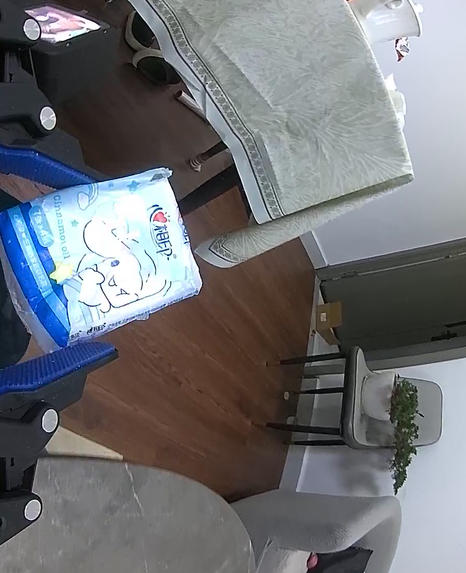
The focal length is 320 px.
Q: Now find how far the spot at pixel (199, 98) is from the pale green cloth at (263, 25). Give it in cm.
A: Best guess: 15.6 centimetres.
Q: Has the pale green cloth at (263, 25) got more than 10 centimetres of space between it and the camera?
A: Yes
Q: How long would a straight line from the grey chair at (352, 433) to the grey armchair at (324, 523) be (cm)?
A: Around 46.5 centimetres, point to point.
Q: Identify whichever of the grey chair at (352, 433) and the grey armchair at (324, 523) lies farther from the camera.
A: Looks like the grey chair.
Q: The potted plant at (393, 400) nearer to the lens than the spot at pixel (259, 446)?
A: Yes
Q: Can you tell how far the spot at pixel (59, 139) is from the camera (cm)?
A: I'd say 7.7 centimetres.
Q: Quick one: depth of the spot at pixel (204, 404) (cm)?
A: Close to 103.9 centimetres.
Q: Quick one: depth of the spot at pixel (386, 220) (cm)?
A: Close to 192.6 centimetres.
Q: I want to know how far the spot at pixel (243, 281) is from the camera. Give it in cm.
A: I'd say 139.1 centimetres.
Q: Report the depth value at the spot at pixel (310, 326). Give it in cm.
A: About 210.0 centimetres from the camera.
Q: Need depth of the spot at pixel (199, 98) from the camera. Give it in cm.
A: That's 43.0 centimetres.
